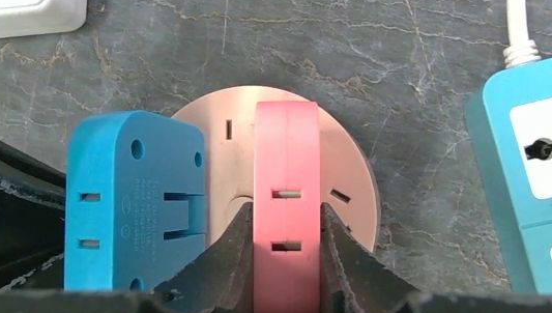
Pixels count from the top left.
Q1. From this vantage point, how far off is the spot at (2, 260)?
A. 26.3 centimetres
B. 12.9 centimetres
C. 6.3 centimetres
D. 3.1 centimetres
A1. B.

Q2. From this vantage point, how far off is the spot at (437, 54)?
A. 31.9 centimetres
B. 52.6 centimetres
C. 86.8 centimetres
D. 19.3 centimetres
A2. D.

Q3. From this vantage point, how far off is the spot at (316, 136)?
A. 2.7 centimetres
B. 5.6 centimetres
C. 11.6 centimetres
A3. C.

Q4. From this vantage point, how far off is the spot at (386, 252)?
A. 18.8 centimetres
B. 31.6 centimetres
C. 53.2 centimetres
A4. A.

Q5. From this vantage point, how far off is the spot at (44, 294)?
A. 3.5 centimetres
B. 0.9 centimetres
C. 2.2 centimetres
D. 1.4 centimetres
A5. A.

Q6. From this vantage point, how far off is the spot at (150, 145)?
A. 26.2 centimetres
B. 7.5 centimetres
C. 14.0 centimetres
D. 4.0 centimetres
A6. C.

